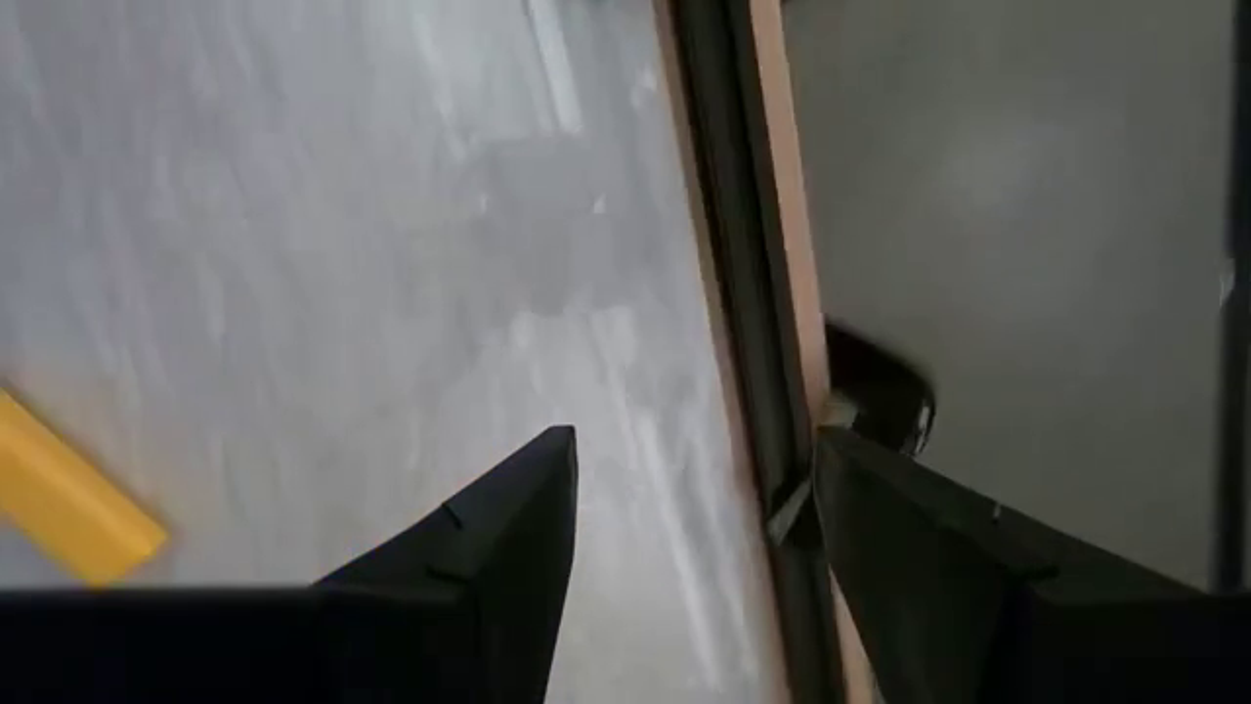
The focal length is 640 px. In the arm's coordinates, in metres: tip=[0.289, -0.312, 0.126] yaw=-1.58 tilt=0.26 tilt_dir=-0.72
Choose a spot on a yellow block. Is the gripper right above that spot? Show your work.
Yellow block: at (88, 527)
Spot straight below the gripper: (594, 343)
Gap right in the image ≈ -0.170 m
Gap up in the image ≈ -0.056 m
Image right, in the arm's axes = (cos(yaw), sin(yaw)) = (cos(-1.58), sin(-1.58)) = (-0.009, -1.000)
Image up, in the arm's axes = (-sin(yaw), cos(yaw)) = (1.000, -0.009)
Move = gap right × image right + gap up × image up = -0.170 × (-0.009, -1.000) + (-0.056) × (1.000, -0.009) = (-0.054, 0.171) m
Goal = tip + move = (0.289, -0.312) + (-0.054, 0.171) = (0.235, -0.141) m
Distance to move = √((-0.054)² + 0.171²) = 0.179 m
Lined up (within 0.02 m)? 0.179 ≥ 0.02, so no
